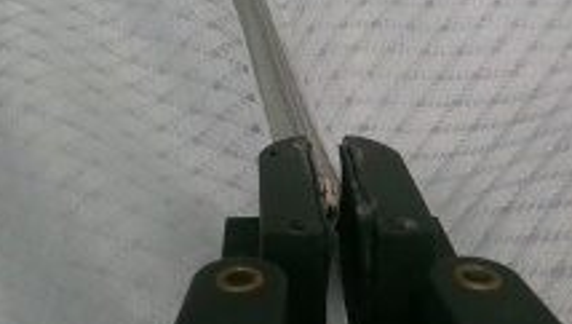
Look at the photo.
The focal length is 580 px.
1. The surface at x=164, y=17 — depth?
161 mm
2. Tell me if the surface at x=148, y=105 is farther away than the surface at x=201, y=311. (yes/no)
yes
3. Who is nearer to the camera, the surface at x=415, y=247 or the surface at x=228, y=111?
the surface at x=415, y=247
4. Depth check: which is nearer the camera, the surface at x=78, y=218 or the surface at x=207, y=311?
the surface at x=207, y=311
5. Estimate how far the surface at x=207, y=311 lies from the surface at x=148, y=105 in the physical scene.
91 mm
